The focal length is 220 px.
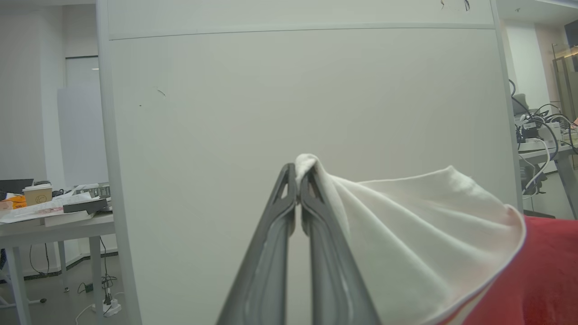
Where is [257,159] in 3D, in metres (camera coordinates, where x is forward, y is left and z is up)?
(0.546, 0.078, -0.011)

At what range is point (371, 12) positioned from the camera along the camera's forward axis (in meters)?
0.56

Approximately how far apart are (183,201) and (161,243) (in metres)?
0.12

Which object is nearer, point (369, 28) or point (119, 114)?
point (119, 114)

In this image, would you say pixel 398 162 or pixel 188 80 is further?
pixel 398 162

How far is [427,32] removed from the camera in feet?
1.89

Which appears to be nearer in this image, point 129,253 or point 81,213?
point 129,253

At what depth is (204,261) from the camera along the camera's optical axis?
1.790 feet

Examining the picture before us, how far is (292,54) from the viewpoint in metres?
0.54

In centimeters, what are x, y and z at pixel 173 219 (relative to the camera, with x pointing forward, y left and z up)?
(53.7, 28.5, -16.0)

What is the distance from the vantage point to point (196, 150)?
533 millimetres

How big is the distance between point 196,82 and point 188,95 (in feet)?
0.12

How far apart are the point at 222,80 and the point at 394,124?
0.45m

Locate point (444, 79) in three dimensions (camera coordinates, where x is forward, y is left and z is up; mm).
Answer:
(584, -419, 203)

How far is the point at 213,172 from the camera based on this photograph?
0.54 meters

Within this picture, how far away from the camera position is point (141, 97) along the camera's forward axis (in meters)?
0.51

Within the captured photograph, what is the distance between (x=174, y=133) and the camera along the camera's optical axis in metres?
0.53

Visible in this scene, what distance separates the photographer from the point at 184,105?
0.53 meters

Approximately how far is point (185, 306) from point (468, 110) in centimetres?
91.7

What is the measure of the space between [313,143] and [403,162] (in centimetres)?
24.7

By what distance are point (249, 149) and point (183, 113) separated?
0.18 m
